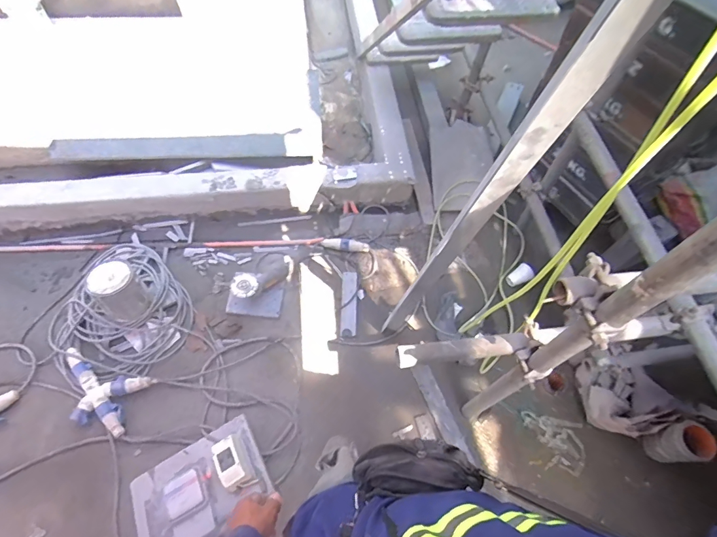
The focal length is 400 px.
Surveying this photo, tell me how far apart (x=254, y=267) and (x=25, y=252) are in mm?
935

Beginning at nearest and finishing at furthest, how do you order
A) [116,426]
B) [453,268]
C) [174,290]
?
[116,426], [174,290], [453,268]

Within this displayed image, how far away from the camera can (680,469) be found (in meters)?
1.382

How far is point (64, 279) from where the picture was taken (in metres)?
1.632

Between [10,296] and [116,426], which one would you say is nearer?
[116,426]

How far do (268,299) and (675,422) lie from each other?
149.2 centimetres

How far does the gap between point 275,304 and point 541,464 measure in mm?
1120

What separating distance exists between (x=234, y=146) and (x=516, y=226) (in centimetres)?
130.9

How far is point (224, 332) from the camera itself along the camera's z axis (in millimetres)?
1530

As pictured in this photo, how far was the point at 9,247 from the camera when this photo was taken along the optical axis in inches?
66.39

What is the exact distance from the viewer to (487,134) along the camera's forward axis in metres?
1.967

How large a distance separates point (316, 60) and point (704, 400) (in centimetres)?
246.6

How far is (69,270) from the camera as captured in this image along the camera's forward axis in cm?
164.7

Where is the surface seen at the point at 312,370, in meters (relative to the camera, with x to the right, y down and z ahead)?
(-0.168, 0.371, 1.478)

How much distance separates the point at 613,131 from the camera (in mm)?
1383

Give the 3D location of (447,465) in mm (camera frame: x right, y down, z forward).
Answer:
(112, 247, 507)

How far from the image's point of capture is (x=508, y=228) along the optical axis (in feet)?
6.082

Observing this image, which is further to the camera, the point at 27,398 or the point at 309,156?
the point at 309,156

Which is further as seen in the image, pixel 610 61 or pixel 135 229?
pixel 135 229

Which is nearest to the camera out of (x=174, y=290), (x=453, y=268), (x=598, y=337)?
(x=598, y=337)

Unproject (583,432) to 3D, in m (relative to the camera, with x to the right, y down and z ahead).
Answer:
(0.813, 0.593, 1.460)

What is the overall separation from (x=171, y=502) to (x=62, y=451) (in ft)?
1.423

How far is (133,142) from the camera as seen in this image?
1884 mm
